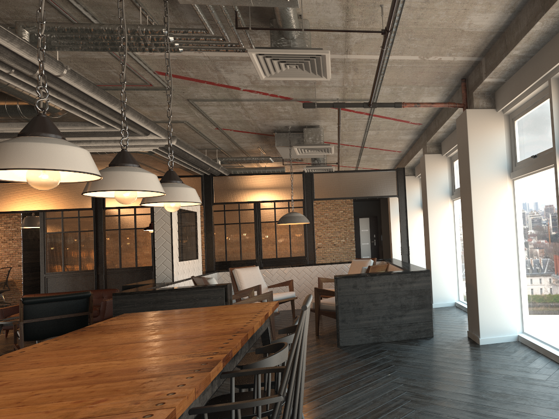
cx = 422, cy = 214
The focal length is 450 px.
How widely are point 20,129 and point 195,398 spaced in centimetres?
544

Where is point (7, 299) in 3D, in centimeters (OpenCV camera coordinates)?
(-1143, 236, 1249)

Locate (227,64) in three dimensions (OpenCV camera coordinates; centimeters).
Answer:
(-199, -151, 460)

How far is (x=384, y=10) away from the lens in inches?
145

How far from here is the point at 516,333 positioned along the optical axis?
5156 millimetres

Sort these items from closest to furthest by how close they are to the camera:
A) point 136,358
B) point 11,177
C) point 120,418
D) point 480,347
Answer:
point 120,418, point 11,177, point 136,358, point 480,347

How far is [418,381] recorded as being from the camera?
3.93 metres

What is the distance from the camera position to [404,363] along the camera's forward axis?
4.52 meters

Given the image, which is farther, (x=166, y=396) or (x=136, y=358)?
(x=136, y=358)

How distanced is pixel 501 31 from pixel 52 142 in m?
3.60

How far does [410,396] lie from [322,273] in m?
5.49

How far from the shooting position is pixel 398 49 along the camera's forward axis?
4486 mm

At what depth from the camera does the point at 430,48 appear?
4490 mm

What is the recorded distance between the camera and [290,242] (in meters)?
10.4

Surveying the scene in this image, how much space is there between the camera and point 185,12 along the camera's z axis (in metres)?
3.54

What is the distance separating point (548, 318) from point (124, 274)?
9.23m

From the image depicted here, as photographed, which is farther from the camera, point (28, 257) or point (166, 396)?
point (28, 257)

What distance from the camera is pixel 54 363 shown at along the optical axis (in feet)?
6.56

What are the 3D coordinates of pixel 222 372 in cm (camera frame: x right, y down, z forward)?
(-87, 69, 198)

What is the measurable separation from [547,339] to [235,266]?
25.5ft

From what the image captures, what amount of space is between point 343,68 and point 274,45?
134 centimetres

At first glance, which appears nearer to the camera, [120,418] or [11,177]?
[120,418]

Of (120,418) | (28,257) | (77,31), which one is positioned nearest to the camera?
(120,418)
